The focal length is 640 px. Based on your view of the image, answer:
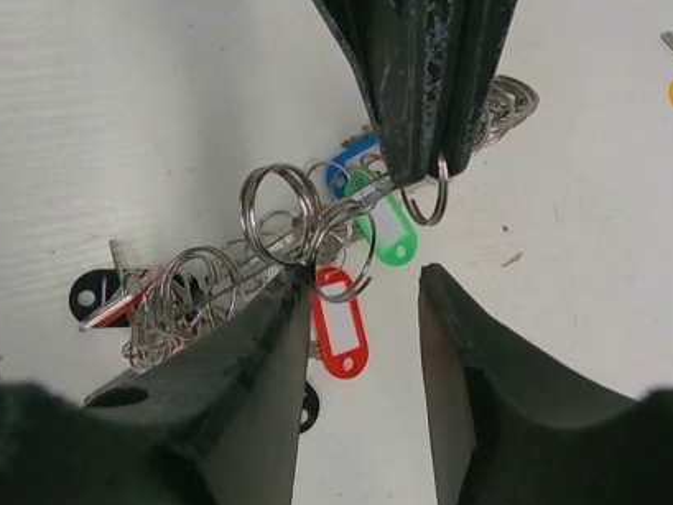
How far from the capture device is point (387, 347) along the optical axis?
29.2 cm

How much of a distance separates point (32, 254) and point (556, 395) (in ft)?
0.71

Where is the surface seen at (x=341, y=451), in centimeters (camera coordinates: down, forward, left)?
(8.4, 28.0, -0.3)

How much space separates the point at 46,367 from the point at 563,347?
24.1 centimetres

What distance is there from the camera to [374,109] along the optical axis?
133 millimetres

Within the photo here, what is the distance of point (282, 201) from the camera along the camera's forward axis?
280 mm

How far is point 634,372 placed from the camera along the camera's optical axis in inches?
13.74

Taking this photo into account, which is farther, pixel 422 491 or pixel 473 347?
pixel 422 491

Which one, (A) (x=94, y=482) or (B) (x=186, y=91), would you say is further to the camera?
(B) (x=186, y=91)

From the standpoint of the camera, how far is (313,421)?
0.901 feet

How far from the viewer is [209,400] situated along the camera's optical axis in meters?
0.07

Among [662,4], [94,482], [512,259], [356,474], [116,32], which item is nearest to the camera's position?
[94,482]

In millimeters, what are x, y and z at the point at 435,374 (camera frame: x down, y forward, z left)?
(20, 110, -17)

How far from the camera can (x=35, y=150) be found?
0.24 metres

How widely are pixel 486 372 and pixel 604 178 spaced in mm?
308

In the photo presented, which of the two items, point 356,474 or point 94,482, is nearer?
point 94,482

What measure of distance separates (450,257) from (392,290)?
0.118 ft

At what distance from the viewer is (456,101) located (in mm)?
118

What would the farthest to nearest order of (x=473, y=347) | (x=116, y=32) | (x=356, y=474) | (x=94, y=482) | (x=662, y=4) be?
1. (x=662, y=4)
2. (x=356, y=474)
3. (x=116, y=32)
4. (x=473, y=347)
5. (x=94, y=482)

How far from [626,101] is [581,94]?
0.118ft

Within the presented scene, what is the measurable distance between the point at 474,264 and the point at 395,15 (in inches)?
8.46

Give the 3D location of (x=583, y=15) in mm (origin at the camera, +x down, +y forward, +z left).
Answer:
(-141, 364, -148)

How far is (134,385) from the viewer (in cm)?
8.1
